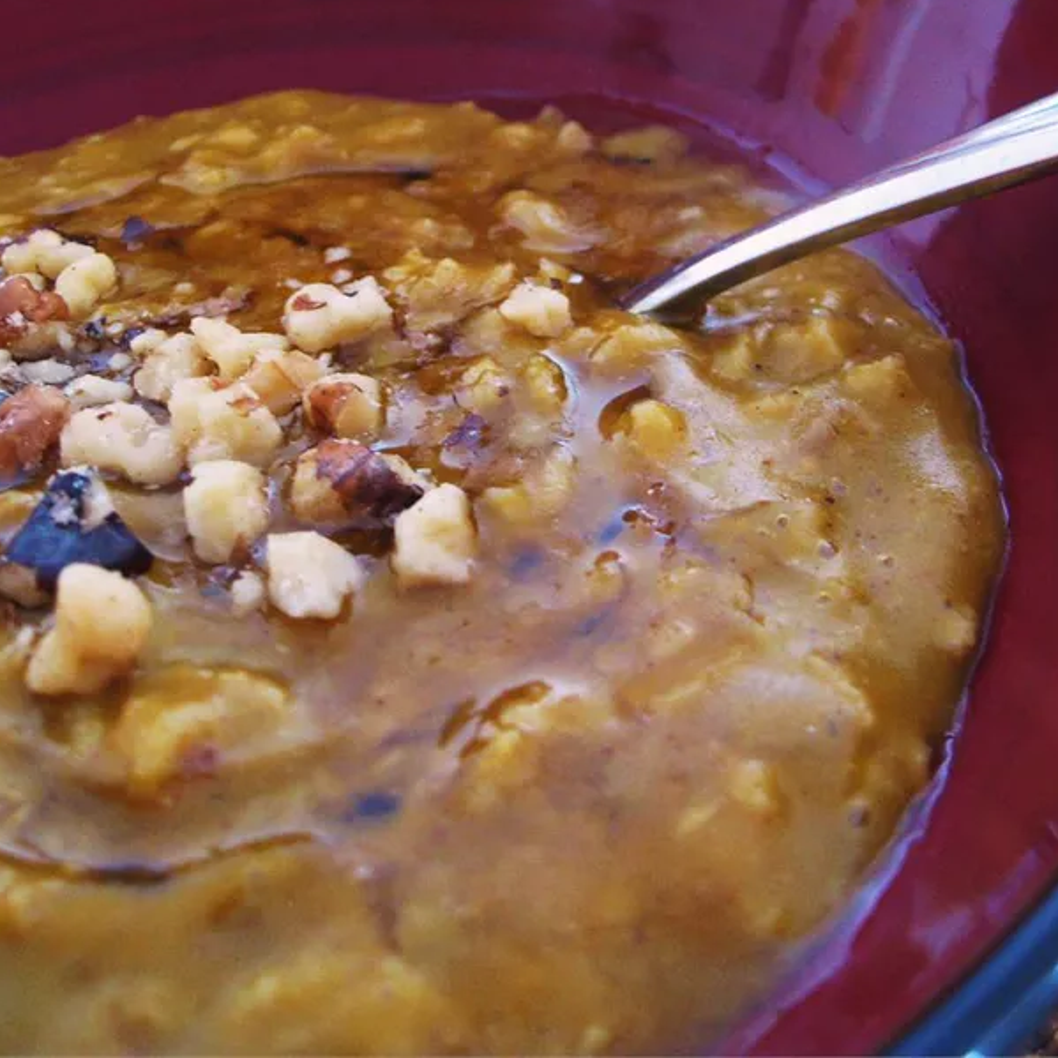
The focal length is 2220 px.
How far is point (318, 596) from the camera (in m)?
0.18
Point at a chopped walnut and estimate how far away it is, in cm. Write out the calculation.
Position in the image: (90, 633)
Edge pixels: (50, 693), (126, 580)
Size in pixels = √((126 - 50)² + (693 - 580)²) = 136 px
Real size ≈ 1.1 cm
Distance = focal length · real size / size in pixels = 2220 · 1.1 / 136 = 18.0 cm
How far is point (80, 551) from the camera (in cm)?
18.5
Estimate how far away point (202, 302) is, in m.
0.22
